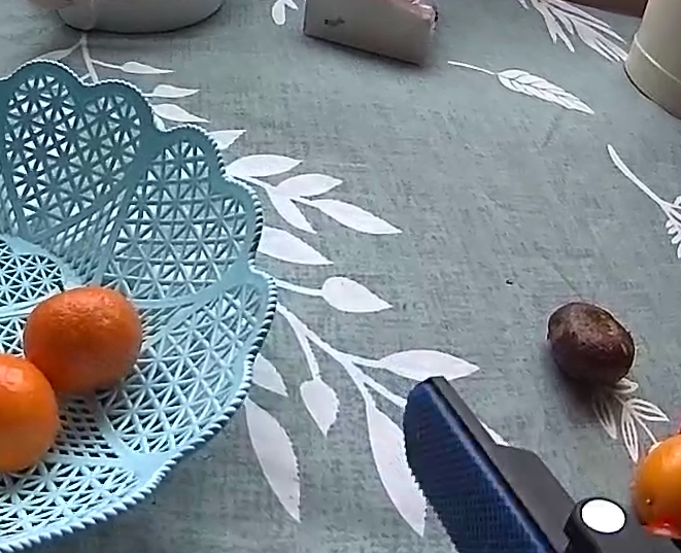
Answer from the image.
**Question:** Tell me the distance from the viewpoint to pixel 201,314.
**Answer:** 21.7 centimetres

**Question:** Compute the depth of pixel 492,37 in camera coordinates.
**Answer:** 50.1 centimetres

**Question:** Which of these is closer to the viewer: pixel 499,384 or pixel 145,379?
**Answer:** pixel 145,379

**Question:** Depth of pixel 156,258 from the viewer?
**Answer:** 24.1 centimetres

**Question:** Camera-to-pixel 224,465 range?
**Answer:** 20.4 centimetres

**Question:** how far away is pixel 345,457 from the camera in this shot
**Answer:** 21.6 centimetres

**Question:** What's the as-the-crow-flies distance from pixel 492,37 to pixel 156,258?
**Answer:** 38.3 centimetres

